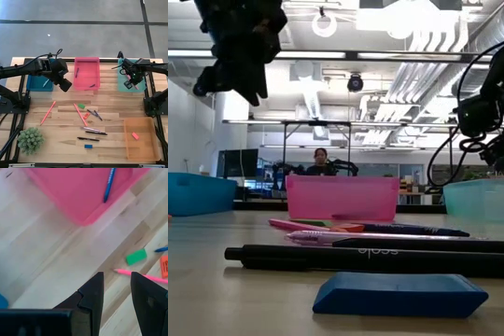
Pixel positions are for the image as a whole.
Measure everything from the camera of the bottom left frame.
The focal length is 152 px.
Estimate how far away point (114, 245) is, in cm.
29.5
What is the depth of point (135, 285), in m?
0.093
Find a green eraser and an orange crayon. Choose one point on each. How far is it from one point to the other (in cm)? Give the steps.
Green eraser: pixel (135, 256), depth ≈ 31.0 cm
Orange crayon: pixel (165, 266), depth ≈ 33.1 cm
Offset in the image plane ≈ 7.2 cm
Depth offset = 33.1 − 31.0 = 2.1 cm
Straight-line distance = √(offset in the image plane² + depth offset²) = √(7.2² + 2.1²) = 7.5 cm
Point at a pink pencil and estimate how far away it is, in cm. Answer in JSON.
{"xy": [165, 281], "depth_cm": 33.2}
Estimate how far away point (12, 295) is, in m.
0.239
